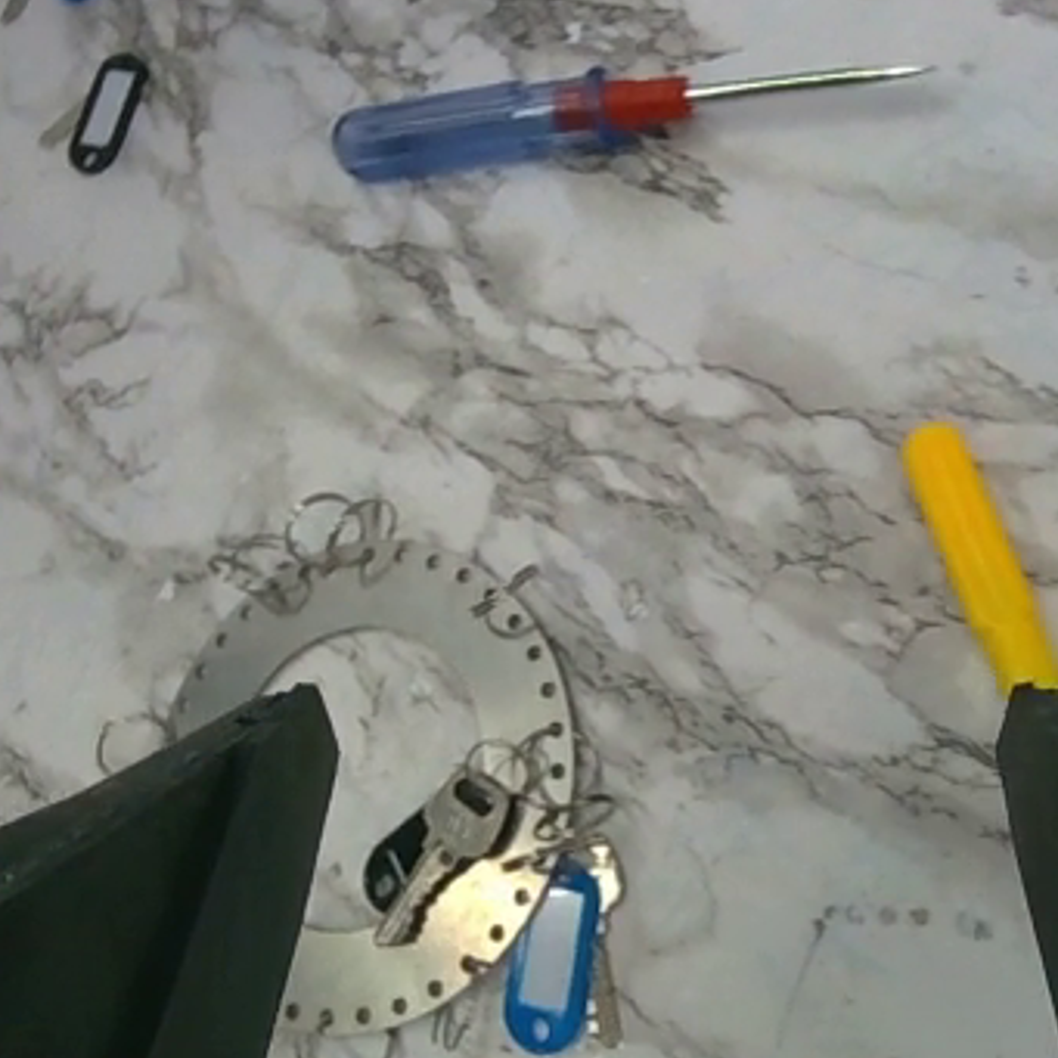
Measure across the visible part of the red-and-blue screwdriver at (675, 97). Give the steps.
Real size ≈ 17.0 cm
Endpoints: (337, 149), (868, 68)
Size in the image = sqrt((868 - 337)^2 + (149 - 68)^2) = 537 px
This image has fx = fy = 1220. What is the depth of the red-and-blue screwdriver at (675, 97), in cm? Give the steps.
Distance = focal length * real size / size in the image = 1220 * 17.0 / 537 = 38.6 cm
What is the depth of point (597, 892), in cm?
31.7
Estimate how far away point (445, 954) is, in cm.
32.5
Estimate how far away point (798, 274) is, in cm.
34.7
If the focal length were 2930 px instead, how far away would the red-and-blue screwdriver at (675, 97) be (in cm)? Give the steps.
Distance = focal length * real size / size in the image = 2930 * 17.0 / 537 = 92.8 cm
